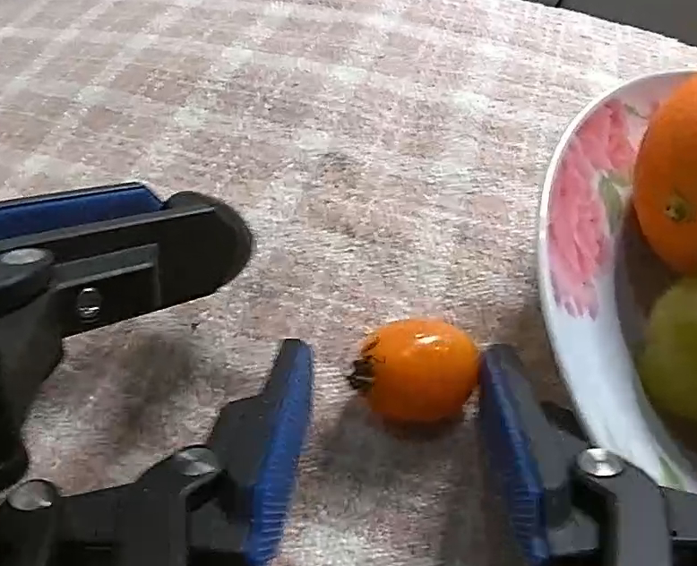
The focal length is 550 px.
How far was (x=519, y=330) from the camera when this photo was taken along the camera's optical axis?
0.14 m

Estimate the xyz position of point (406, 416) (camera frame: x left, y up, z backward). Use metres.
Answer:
(-0.012, -0.030, -0.120)

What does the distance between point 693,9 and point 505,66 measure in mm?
390

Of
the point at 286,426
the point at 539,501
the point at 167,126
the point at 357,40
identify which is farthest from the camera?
the point at 357,40

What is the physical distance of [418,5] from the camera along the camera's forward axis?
227mm

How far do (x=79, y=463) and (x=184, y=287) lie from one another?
2.28 inches

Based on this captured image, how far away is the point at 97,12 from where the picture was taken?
234 mm

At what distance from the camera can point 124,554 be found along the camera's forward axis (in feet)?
0.21

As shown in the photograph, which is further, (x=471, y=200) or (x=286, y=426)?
(x=471, y=200)

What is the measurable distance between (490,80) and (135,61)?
0.15 metres

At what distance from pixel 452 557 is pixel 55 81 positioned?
0.751 feet

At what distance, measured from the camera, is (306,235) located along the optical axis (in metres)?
0.16

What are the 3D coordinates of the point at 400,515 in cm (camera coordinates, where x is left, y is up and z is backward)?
(-1.1, -5.3, -11.6)

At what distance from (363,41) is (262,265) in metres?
0.11

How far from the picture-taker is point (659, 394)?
0.344 feet

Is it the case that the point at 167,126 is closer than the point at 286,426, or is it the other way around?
the point at 286,426

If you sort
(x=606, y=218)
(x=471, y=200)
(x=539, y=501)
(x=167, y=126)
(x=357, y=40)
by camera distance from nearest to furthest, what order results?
(x=539, y=501) < (x=606, y=218) < (x=471, y=200) < (x=167, y=126) < (x=357, y=40)

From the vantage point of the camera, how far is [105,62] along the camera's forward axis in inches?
8.24

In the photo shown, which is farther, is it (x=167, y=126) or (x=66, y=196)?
(x=167, y=126)

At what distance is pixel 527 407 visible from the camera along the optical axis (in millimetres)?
95

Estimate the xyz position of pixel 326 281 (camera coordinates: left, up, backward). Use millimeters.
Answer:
(6, 0, -151)

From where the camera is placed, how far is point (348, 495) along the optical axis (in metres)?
0.12

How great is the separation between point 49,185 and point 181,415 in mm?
99
